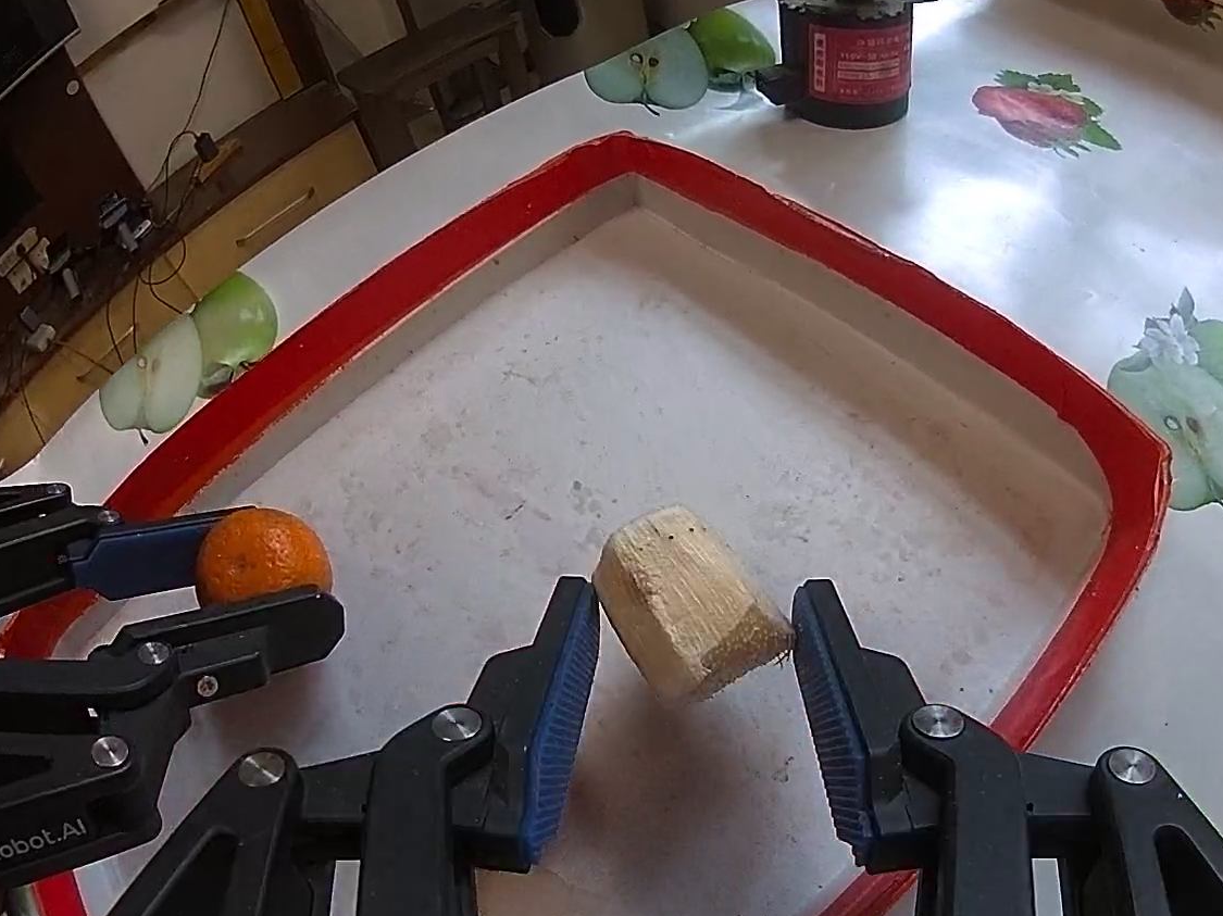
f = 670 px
Suppose a toy car drives from the orange at (x=259, y=551) straight to the photo's left side. Does it have to cross the middle of the photo?
no

Pulled directly away from the camera, would the fruit at (x=235, y=316) lead the way ahead of the orange at (x=259, y=551)?
yes

If tape were laid horizontally from the left edge of the picture, which would it reach using less tape, the orange at (x=259, y=551) or the beige block at (x=687, y=610)?
the orange

If the fruit at (x=235, y=316) were put where the orange at (x=259, y=551) is and the orange at (x=259, y=551) where the fruit at (x=235, y=316) is, would the orange at (x=259, y=551) be moving away from the camera?
yes

